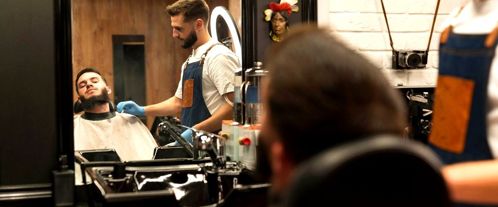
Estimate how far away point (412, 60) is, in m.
2.352
